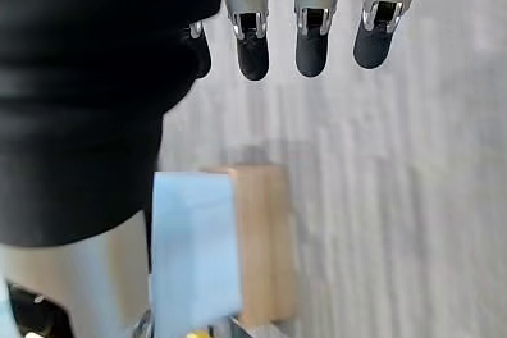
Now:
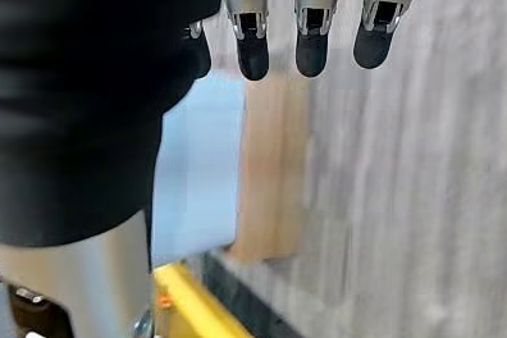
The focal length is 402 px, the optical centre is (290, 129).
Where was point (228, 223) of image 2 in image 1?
[233, 289]
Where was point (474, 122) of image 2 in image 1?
[388, 194]
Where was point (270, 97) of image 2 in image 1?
[255, 187]
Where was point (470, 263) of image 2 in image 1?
[406, 305]
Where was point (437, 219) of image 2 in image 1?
[381, 273]
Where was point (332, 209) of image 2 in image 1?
[315, 272]
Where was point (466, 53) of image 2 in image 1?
[374, 144]
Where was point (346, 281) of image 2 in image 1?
[333, 333]
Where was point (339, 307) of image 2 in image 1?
out of view
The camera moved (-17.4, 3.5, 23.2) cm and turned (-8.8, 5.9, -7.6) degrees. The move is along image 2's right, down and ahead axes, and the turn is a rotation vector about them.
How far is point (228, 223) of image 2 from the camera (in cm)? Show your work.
Match in image 1: (233, 289)
Lens distortion: small
Corrected for the turn = (233, 289) rotated by (8.8, -5.9, 7.6) degrees = (177, 213)
Disparity in x = 177 - 228 = -51 px
Pixels from centre = 177 - 290 = -113 px
Depth = (focal length * move right - pixels from centre * move ahead) / disparity = (402 * (-17.4) - (-113) * 23.2) / (-51) = (-6994.8 - (-2621.6)) / (-51) = -4373.2 / (-51) = 85.7 cm
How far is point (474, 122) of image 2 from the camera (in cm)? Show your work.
Match in image 1: (388, 194)
Lens distortion: small
Corrected for the turn = (388, 194) rotated by (8.8, -5.9, 7.6) degrees = (339, 140)
Disparity in x = 339 - 474 = -135 px
Pixels from centre = 339 - 290 = 49 px
Depth = (focal length * move right - pixels from centre * move ahead) / disparity = (402 * (-17.4) - 49 * 23.2) / (-135) = (-6994.8 - 1136.8) / (-135) = -8131.6 / (-135) = 60.2 cm
